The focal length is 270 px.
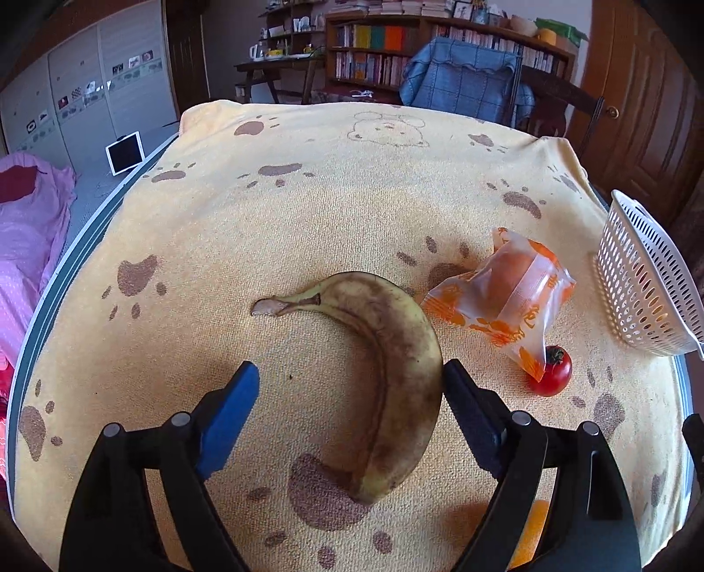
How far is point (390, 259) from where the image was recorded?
17.5 centimetres

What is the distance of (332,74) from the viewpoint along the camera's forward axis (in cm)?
153.9

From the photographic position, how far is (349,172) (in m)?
0.226

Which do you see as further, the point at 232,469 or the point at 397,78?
the point at 397,78

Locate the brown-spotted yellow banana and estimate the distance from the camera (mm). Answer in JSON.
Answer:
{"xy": [387, 379], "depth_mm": 111}

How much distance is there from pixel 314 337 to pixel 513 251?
118mm

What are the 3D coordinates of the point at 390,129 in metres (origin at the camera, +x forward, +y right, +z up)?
(0.295, 0.051, 0.202)

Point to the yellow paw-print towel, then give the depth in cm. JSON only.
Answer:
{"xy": [308, 198], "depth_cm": 19.9}

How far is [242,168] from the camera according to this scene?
0.237m

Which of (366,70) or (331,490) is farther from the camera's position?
(366,70)

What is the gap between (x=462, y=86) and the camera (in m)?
0.890

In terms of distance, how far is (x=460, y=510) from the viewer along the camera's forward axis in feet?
0.295

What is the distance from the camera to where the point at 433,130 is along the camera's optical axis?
30.9 centimetres

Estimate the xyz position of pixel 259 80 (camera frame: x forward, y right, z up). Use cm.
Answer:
(214.7, -96.6, 225.9)

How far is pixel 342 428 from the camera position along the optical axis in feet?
0.382

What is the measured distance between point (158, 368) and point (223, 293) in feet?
0.206

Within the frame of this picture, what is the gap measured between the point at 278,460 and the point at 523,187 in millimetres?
328

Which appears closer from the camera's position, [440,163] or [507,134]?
[440,163]

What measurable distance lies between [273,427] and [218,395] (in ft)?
0.143
